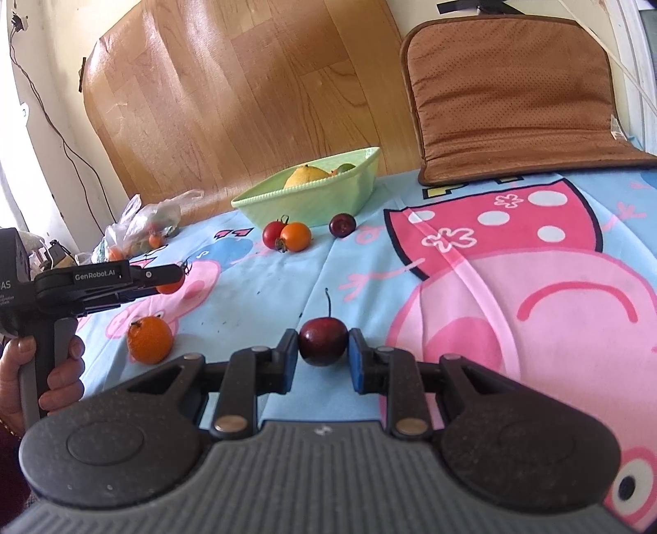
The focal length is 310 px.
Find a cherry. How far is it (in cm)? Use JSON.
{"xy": [343, 223], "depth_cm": 28.9}
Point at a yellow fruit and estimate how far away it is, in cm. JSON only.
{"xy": [306, 173], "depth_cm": 33.7}
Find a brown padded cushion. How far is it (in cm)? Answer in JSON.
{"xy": [507, 95], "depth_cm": 35.1}
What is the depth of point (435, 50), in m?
0.35
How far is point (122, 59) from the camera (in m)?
0.47
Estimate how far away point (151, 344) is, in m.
0.21
